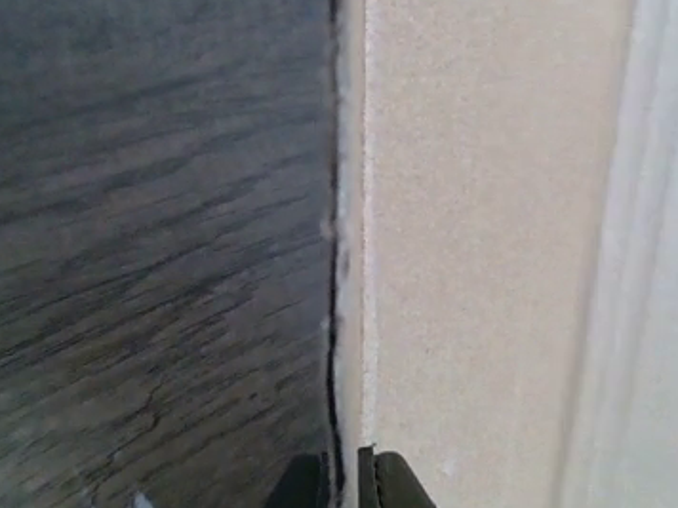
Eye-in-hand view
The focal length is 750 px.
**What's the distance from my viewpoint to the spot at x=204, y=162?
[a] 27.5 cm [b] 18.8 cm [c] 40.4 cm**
b

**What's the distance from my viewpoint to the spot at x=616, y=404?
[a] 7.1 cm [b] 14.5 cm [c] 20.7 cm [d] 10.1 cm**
c

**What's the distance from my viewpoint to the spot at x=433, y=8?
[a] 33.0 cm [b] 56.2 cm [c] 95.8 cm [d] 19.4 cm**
d

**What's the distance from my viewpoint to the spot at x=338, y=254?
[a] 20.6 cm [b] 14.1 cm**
a

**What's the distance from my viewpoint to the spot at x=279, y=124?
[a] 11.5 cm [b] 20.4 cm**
b

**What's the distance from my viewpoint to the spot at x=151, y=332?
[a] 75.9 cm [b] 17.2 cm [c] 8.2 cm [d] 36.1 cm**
b

